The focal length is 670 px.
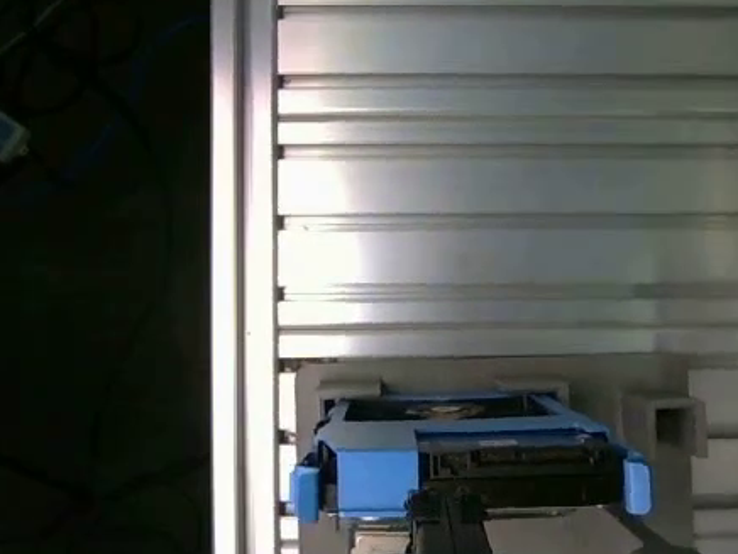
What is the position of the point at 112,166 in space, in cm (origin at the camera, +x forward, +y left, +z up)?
(122.0, 45.9, 19.7)

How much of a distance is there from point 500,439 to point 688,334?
19.5 cm

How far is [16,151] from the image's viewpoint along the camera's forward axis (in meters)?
1.21

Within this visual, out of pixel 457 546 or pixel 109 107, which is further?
pixel 109 107

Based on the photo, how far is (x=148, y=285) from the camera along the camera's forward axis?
1.21 m

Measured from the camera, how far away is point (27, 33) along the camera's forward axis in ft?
4.04

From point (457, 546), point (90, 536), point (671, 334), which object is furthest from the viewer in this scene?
point (90, 536)

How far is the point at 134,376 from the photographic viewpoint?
1.20m

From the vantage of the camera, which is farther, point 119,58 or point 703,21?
point 119,58

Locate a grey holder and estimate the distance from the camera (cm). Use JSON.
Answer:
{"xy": [620, 380], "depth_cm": 36.5}

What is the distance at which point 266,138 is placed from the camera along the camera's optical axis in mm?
378

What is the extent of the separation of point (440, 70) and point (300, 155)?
9.3 cm

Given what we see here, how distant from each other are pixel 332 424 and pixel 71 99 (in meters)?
1.16

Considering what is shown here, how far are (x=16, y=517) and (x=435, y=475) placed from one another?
1.23 metres

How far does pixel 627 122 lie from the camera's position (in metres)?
0.37

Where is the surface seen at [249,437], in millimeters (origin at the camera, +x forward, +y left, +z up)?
(374, 66, -89)

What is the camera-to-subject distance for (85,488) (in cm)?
120.0

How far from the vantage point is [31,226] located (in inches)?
47.81
